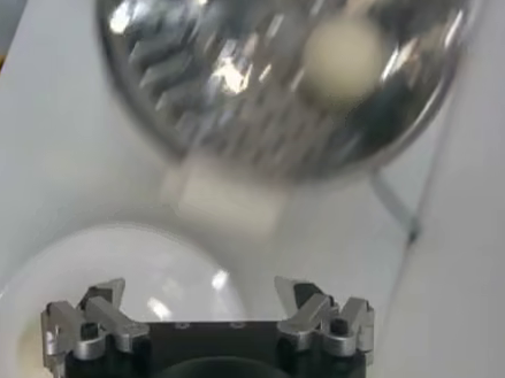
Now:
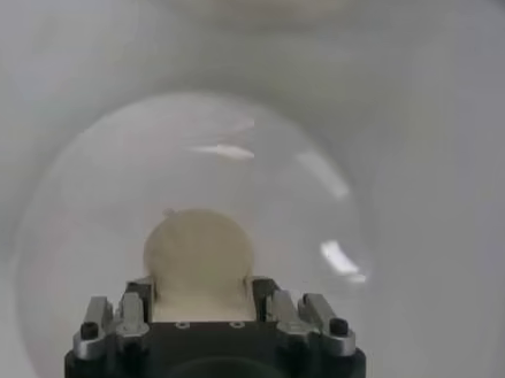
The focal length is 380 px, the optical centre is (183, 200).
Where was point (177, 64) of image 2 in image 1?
[136, 196]
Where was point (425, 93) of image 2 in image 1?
[318, 246]
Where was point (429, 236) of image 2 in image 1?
hidden
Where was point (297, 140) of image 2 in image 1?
[211, 270]
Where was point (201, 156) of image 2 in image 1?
[139, 268]
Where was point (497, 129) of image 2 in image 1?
[369, 280]
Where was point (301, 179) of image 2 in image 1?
[209, 297]
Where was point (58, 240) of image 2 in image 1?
[20, 312]
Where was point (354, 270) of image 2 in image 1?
hidden
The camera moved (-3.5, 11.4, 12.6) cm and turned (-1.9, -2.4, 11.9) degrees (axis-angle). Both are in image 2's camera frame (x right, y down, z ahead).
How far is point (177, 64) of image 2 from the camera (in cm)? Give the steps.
Match in image 1: (136, 196)
Lens distortion: small
Without the rotation = (136, 196) rotated by (1.9, 2.4, -11.9) degrees = (151, 192)
Parallax in y = 192 - 64 = 128 px
Pixels from centre = 192 - 200 = -8 px
Depth = (focal length * move down - pixels from centre * move ahead) / parallax = (380 * 11.4 - (-8) * 12.6) / 128 = (4332 - (-100.8)) / 128 = 4432.8 / 128 = 34.6 cm
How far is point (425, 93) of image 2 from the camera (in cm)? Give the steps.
Match in image 1: (318, 246)
Lens distortion: small
Without the rotation = (318, 246) rotated by (1.9, 2.4, -11.9) degrees = (341, 203)
Parallax in y = 203 - 93 = 110 px
Pixels from centre = 203 - 200 = 3 px
Depth = (focal length * move down - pixels from centre * move ahead) / parallax = (380 * 11.4 - 3 * 12.6) / 110 = (4332 - 37.8) / 110 = 4294.2 / 110 = 39.0 cm
